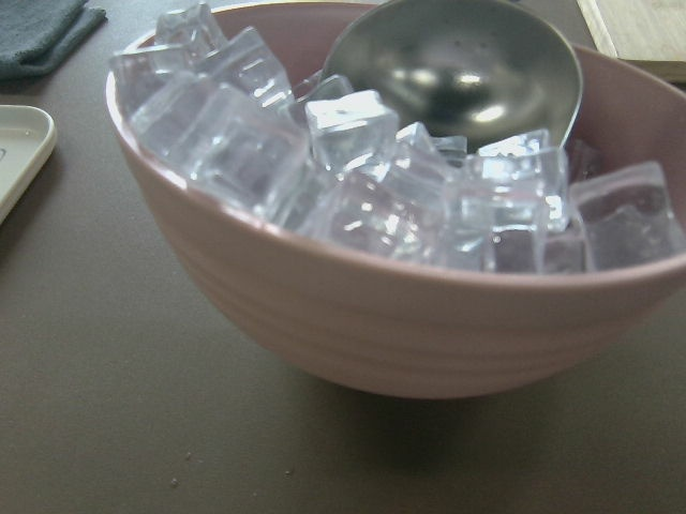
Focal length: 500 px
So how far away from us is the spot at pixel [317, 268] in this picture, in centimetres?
9.7 centimetres.
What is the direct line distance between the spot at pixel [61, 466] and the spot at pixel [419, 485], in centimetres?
14.3 centimetres.
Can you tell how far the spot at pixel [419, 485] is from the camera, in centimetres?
19.0 centimetres.
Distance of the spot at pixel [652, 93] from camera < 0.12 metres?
No.
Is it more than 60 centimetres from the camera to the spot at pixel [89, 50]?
No.
